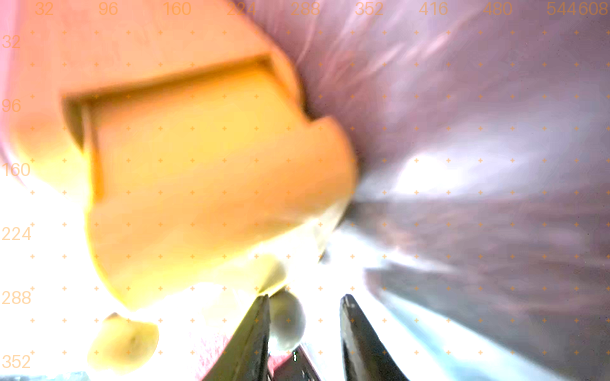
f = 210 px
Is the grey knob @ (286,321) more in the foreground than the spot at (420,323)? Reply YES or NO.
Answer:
NO
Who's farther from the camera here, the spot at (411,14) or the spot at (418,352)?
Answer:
spot at (418,352)
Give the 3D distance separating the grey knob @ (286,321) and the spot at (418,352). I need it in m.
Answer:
0.053
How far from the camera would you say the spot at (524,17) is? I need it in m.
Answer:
0.028
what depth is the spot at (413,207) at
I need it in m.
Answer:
0.056
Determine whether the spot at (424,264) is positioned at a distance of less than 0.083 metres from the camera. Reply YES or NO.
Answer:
YES
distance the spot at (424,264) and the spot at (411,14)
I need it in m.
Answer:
0.056
